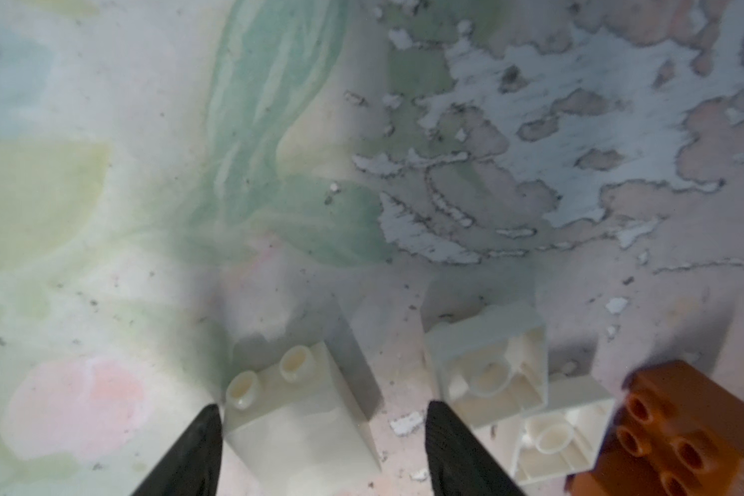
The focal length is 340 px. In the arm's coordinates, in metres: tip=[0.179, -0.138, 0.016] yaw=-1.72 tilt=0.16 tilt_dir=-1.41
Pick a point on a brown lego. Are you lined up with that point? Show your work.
Brown lego: pixel (712, 447)
Going straight down, the gripper lands at: (321, 415)
Error right in the picture ≈ 0.117 m
Error up in the picture ≈ -0.015 m
Picture right, in the arm's axes = (cos(yaw), sin(yaw)) = (cos(-1.72), sin(-1.72)) = (-0.149, -0.989)
Picture up, in the arm's axes = (-sin(yaw), cos(yaw)) = (0.989, -0.149)
Move = error right × picture right + error up × picture up = 0.117 × (-0.149, -0.989) + (-0.015) × (0.989, -0.149) = (-0.032, -0.113) m
Goal = tip + move = (0.179, -0.138) + (-0.032, -0.113) = (0.147, -0.251) m
Length of the move = √((-0.032)² + (-0.113)²) = 0.117 m
Lined up (within 0.02 m)? 0.117 ≥ 0.02, so no
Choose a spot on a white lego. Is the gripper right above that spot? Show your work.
White lego: pixel (483, 394)
Going straight down, the gripper lands at: (321, 415)
Error right in the picture ≈ 0.049 m
Error up in the picture ≈ 0.000 m
Picture right, in the arm's axes = (cos(yaw), sin(yaw)) = (cos(-1.72), sin(-1.72)) = (-0.149, -0.989)
Picture up, in the arm's axes = (-sin(yaw), cos(yaw)) = (0.989, -0.149)
Move = error right × picture right + error up × picture up = 0.049 × (-0.149, -0.989) + 0.000 × (0.989, -0.149) = (-0.007, -0.048) m
Goal = tip + move = (0.179, -0.138) + (-0.007, -0.048) = (0.172, -0.186) m
Length of the move = √((-0.007)² + (-0.048)²) = 0.049 m
Lined up (within 0.02 m)? 0.049 ≥ 0.02, so no
